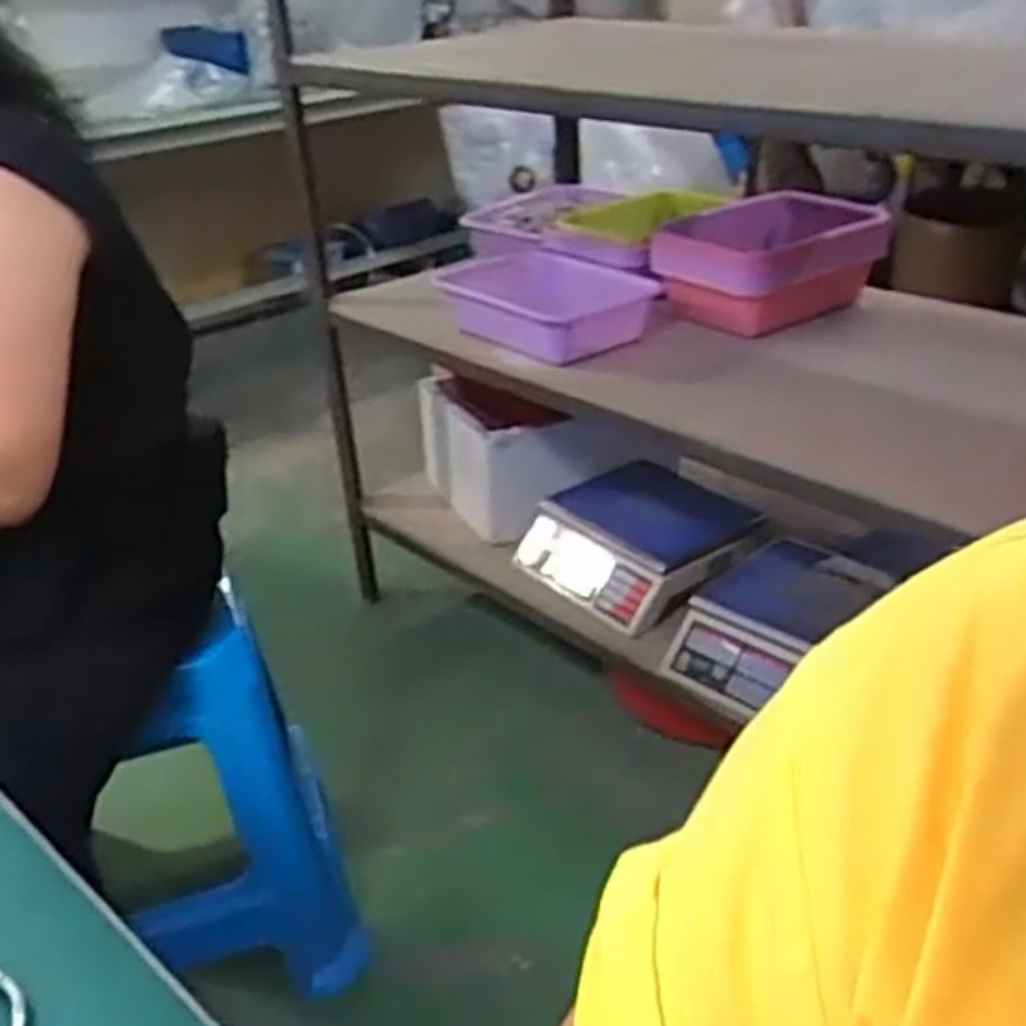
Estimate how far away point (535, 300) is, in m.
1.37
